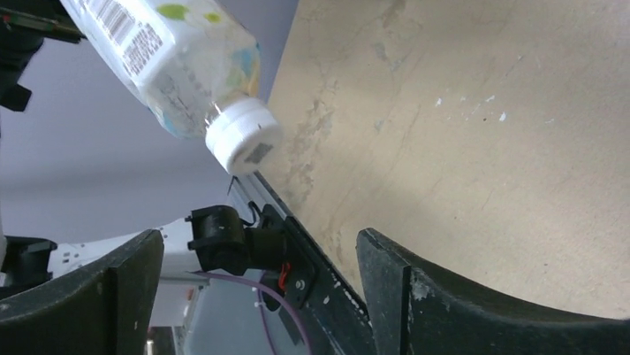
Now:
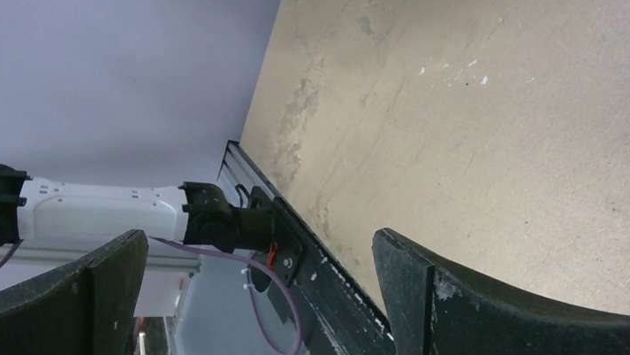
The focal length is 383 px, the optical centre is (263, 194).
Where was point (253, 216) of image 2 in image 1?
[264, 235]
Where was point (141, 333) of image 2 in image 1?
[149, 341]
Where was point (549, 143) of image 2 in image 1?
[569, 187]
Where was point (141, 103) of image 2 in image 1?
[154, 119]
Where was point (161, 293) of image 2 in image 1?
[170, 303]
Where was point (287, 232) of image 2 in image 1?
[299, 253]
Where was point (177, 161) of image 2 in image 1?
[188, 176]
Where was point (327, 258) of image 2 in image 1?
[340, 283]
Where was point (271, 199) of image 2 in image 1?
[283, 218]
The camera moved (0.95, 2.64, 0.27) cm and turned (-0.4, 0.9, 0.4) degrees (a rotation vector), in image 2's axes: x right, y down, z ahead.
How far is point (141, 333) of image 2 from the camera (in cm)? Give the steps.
In image 1: (149, 341)
Lens distortion: small
Corrected for the turn = (149, 341) rotated by (0.4, -0.9, -0.4) degrees = (144, 339)
Parallax in y = 339 - 333 = 6 px, too small to triangulate
Depth by eye ≈ 152.2 cm
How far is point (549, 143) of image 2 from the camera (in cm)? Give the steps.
In image 1: (569, 187)
Lens distortion: small
Corrected for the turn = (569, 187) rotated by (0.4, -0.9, -0.4) degrees = (559, 182)
Parallax in y = 182 - 143 = 39 px
Pixels from centre = 182 - 194 = -12 px
Depth = (focal length × move down - pixels from centre × move ahead) / parallax = (383 × 2.64 - (-12) × 0.27) / 39 = (1011.12 - (-3.24)) / 39 = 1014.36 / 39 = 26.0 cm
